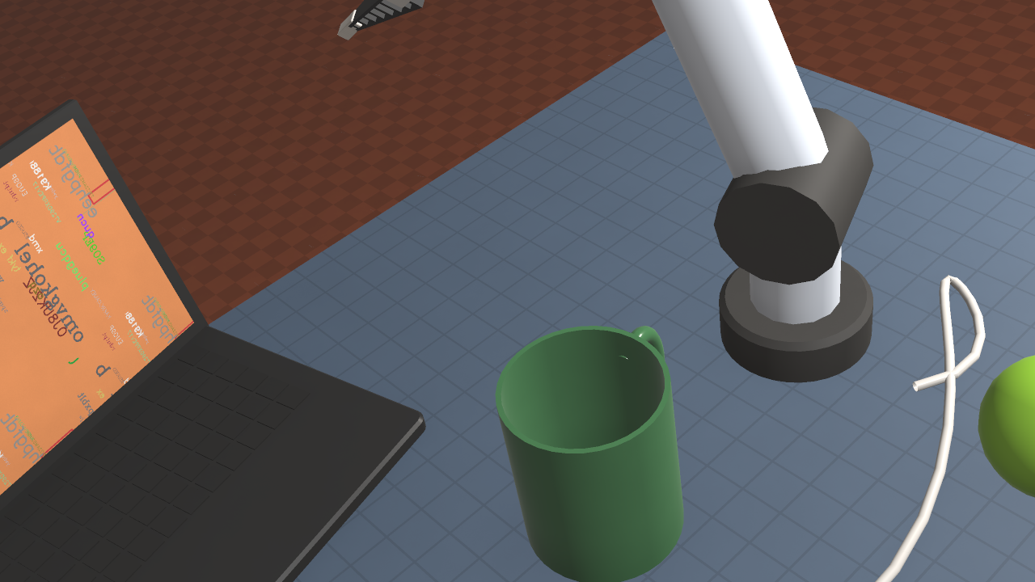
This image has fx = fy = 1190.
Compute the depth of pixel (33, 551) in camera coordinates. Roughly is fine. Around 71 cm
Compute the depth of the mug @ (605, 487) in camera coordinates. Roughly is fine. Around 60 cm
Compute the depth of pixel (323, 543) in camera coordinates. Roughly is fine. Around 69 cm
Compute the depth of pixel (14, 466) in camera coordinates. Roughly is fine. Around 75 cm
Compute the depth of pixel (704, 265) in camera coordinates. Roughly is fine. Around 83 cm
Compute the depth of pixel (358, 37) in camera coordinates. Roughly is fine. Around 286 cm
